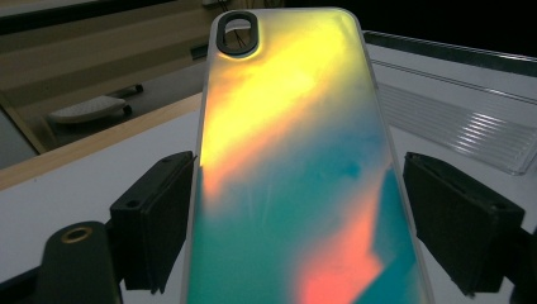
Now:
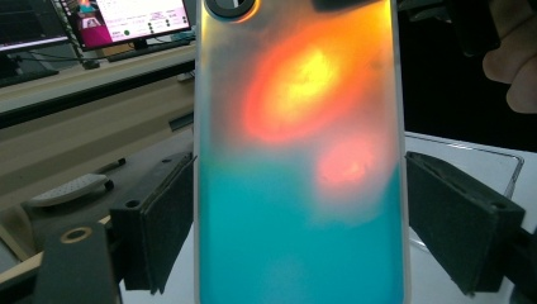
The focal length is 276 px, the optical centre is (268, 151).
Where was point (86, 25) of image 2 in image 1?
out of view
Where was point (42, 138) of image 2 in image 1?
[66, 50]
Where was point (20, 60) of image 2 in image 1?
out of view
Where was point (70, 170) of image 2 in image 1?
[92, 87]
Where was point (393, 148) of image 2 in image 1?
moved
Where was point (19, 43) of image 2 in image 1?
out of view
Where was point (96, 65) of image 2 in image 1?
out of view
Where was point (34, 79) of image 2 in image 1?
out of view
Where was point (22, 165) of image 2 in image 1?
[47, 76]
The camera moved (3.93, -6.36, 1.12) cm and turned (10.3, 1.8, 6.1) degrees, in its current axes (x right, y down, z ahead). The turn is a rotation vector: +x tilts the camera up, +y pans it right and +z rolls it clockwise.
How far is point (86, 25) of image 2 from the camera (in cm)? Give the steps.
In image 1: out of view, so can't triangulate
Depth by eye ≈ 139.9 cm
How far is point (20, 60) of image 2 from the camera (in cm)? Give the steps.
In image 1: out of view, so can't triangulate
Depth by eye ≈ 145.5 cm
